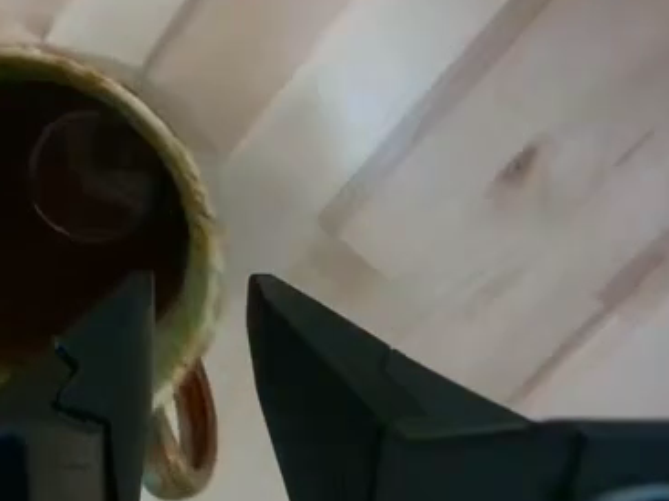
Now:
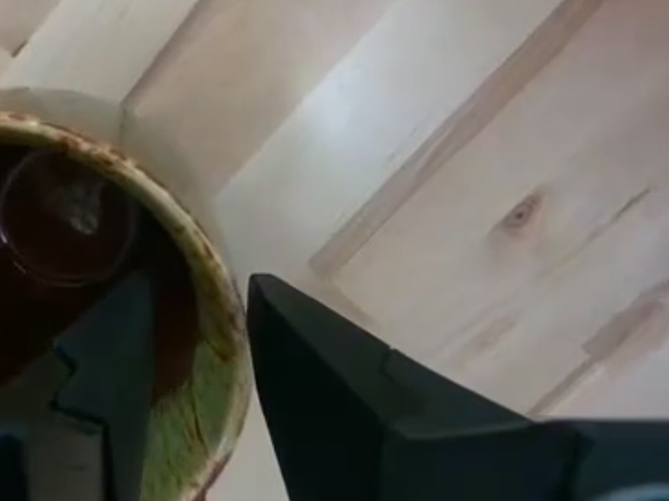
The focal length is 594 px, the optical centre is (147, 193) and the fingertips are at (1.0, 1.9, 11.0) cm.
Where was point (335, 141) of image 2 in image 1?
[335, 102]
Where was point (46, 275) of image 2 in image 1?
[78, 231]
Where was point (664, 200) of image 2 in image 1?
[665, 146]
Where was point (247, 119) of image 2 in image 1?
[251, 87]
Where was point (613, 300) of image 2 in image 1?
[621, 247]
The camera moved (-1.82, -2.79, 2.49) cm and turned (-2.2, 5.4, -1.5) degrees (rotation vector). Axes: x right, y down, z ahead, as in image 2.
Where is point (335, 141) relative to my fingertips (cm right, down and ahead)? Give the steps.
In image 1: (335, 102)
Lens distortion: small
Corrected for the turn = (335, 102) rotated by (2.2, -5.4, 1.5) degrees = (279, 85)
Disparity in x = 279 - 335 = -56 px
Pixels from centre = 279 - 147 = 132 px
Depth = (focal length * move right - pixels from centre * move ahead) / disparity = (594 * (-1.82) - 132 * 2.49) / (-56) = (-1081.08 - 328.68) / (-56) = -1409.76 / (-56) = 25.2 cm
Right of the camera = (x - centre x) * depth / focal length = (335 - 147) * 25.2 / 594 = 8.0 cm
Down from the camera = (y - centre y) * depth / focal length = (141 - 193) * 25.2 / 594 = -2.2 cm
From the fingertips = (right, down, depth) - fingertips = (8.0, -2.2, 25.2) - (1.0, 1.9, 11.0) = (7.0, -4.1, 14.2) cm
Between the fingers? no
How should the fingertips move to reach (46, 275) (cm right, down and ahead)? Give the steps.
In image 1: (78, 231)
Lens distortion: small
Corrected for the turn = (78, 231) rotated by (2.2, -5.4, 1.5) degrees = (20, 206)
Disparity in y = 206 - 275 = -69 px
Pixels from centre = 206 - 193 = 13 px
Depth = (focal length * move down - pixels from centre * move ahead) / disparity = (594 * (-2.79) - 13 * 2.49) / (-69) = (-1657.26 - 32.37) / (-69) = -1689.63 / (-69) = 24.5 cm
Right of the camera = (x - centre x) * depth / focal length = (46 - 147) * 24.5 / 594 = -4.2 cm
Down from the camera = (y - centre y) * depth / focal length = (275 - 193) * 24.5 / 594 = 3.4 cm
From the fingertips = (right, down, depth) - fingertips = (-4.2, 3.4, 24.5) - (1.0, 1.9, 11.0) = (-5.2, 1.5, 13.5) cm
Between the fingers? no
